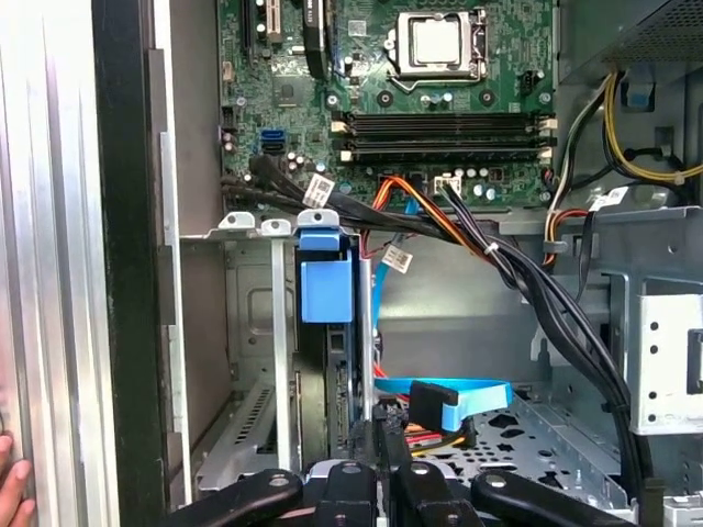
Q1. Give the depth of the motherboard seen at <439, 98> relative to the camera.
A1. 31.7 centimetres

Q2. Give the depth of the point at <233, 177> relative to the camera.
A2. 28.9 centimetres

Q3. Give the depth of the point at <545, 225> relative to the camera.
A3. 31.5 centimetres

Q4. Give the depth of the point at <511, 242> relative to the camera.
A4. 33.8 centimetres

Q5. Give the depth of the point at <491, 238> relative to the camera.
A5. 27.8 centimetres

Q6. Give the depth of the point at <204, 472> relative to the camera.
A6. 20.9 centimetres

